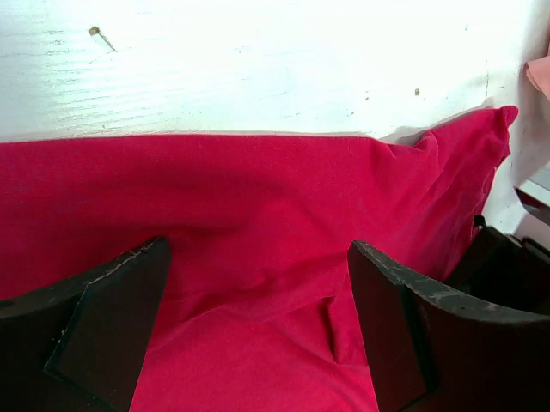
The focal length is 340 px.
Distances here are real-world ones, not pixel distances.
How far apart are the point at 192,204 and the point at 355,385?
0.216 m

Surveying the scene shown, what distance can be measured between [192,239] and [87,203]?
50mm

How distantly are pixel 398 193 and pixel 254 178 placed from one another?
0.128 metres

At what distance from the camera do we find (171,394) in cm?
17.4

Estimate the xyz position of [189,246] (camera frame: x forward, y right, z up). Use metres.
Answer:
(0.161, -0.038, -0.018)

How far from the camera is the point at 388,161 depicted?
0.229 metres

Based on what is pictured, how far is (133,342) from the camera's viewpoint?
0.381 feet

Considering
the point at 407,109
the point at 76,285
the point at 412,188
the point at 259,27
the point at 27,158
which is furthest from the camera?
the point at 412,188

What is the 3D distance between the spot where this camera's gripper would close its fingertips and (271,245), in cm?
3.9

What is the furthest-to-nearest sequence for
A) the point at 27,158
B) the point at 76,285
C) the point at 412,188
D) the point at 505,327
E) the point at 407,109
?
the point at 412,188
the point at 407,109
the point at 27,158
the point at 76,285
the point at 505,327

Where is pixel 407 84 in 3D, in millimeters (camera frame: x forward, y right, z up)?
(230, 96, 86)

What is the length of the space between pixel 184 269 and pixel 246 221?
39 mm

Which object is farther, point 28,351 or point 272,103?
point 272,103

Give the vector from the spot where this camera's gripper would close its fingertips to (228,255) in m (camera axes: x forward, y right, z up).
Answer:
(0.023, -0.015, -0.007)

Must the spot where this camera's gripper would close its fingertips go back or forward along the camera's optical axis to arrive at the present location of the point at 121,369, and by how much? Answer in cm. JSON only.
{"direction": "back", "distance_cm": 4.3}

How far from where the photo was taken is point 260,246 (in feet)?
0.600

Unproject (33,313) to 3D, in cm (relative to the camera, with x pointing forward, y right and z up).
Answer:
(6.8, -4.8, -2.1)

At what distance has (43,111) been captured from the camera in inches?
4.50

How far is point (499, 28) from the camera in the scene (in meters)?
0.286

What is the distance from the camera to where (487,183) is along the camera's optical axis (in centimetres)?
33.2

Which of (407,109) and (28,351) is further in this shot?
(407,109)

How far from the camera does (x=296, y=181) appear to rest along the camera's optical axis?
186 mm

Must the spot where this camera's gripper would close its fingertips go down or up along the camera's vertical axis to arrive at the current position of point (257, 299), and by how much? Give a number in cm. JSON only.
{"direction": "down", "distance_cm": 3.4}

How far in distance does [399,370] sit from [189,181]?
0.354 feet

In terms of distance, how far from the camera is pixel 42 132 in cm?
11.6

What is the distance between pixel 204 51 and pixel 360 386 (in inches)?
10.82

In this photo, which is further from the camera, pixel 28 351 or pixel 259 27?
pixel 259 27
